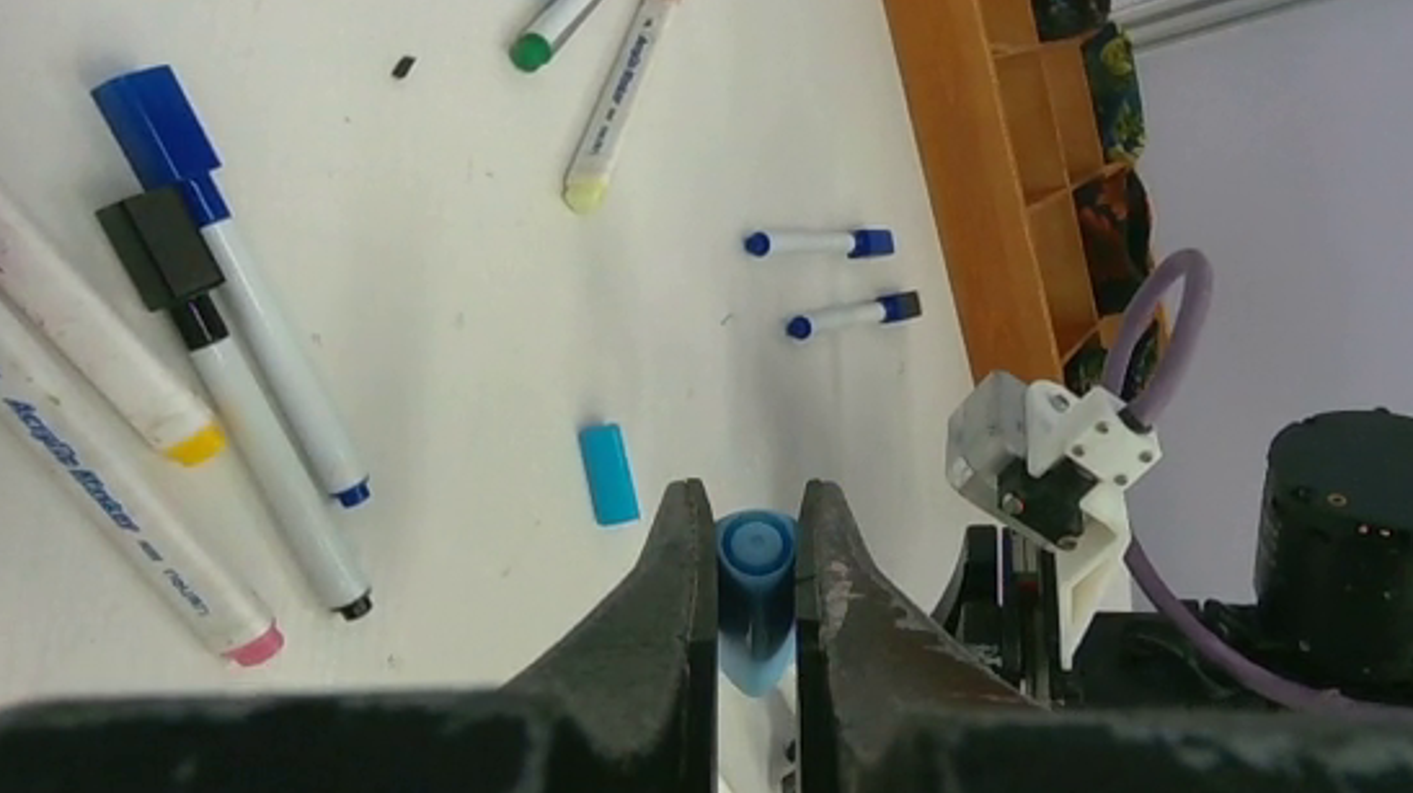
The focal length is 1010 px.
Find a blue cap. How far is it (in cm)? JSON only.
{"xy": [145, 104], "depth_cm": 20.4}
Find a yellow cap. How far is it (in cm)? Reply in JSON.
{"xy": [202, 445], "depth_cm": 20.8}
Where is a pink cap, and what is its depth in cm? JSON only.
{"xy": [272, 644], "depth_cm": 21.4}
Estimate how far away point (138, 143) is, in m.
0.20
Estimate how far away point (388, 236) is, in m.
0.26
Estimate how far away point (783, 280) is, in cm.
41.4
